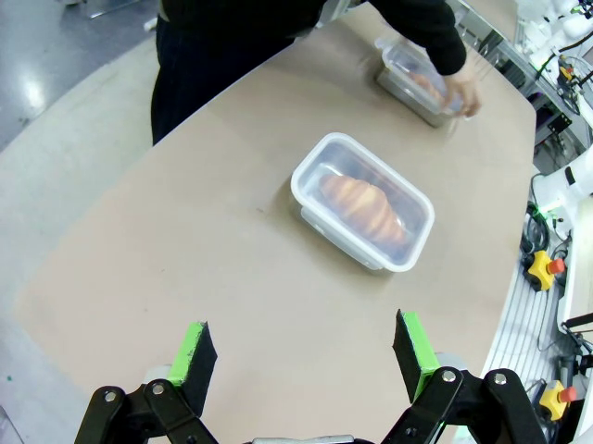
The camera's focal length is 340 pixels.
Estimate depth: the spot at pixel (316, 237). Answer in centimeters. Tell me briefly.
The camera is 44.7 centimetres from the spot at pixel (316, 237).
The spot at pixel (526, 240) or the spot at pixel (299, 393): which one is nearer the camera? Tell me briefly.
It looks like the spot at pixel (299, 393) is nearer.
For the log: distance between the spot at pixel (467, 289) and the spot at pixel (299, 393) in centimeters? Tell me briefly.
Looks like 31.7 centimetres.
